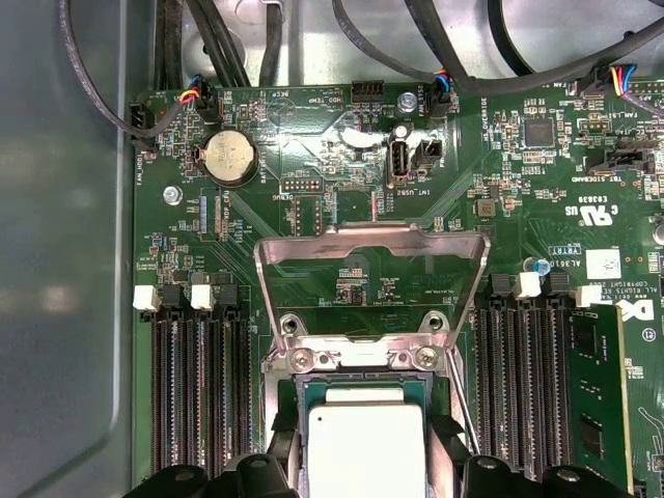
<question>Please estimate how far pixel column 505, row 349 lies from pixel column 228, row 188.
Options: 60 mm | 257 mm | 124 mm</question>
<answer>124 mm</answer>
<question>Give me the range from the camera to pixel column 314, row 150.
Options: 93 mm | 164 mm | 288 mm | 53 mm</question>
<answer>164 mm</answer>
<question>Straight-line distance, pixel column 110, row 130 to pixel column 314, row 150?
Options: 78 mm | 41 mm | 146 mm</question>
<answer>78 mm</answer>
